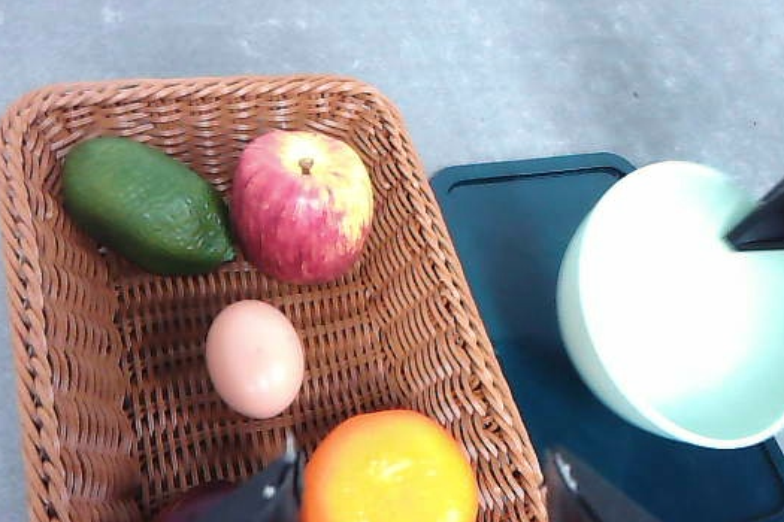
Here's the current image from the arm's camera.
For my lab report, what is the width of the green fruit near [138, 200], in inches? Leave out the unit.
2.1
